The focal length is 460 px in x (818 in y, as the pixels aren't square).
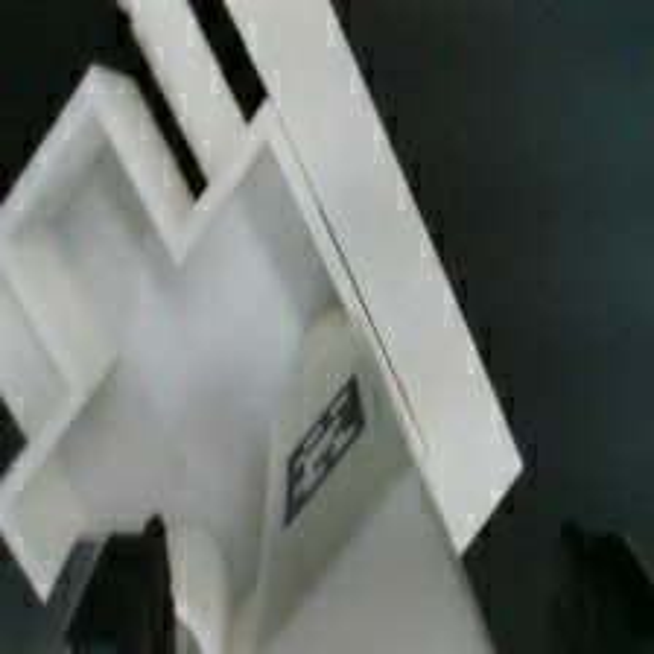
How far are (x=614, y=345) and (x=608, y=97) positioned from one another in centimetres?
5.0

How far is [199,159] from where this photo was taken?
0.14m

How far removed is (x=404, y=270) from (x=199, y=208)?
5.8 centimetres

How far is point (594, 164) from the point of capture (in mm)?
162

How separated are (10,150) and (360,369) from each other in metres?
0.12

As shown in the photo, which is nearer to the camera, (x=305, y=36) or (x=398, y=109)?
(x=305, y=36)

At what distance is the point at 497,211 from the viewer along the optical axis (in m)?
0.16

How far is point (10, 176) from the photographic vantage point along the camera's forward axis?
5.79 inches

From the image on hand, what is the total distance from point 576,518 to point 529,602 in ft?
0.08

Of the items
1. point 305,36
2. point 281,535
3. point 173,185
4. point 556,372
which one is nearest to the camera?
point 281,535

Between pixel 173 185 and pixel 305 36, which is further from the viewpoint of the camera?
pixel 173 185

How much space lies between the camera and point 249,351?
6.29 inches

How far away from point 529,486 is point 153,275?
5.60 inches

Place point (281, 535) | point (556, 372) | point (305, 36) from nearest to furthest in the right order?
point (281, 535) < point (305, 36) < point (556, 372)

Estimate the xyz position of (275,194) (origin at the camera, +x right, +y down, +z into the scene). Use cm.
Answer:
(-1.9, -2.4, 15.4)

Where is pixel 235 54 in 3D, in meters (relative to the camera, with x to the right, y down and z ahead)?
(-0.031, -0.048, 0.147)

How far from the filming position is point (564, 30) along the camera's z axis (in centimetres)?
15.6

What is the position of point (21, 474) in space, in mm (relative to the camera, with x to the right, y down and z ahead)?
(-90, 25, 134)

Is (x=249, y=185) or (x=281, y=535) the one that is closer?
(x=281, y=535)

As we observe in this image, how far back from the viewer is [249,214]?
0.507 ft

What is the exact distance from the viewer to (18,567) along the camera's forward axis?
16.2 cm

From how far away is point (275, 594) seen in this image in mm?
81

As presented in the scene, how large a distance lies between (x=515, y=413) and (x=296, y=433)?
0.09m
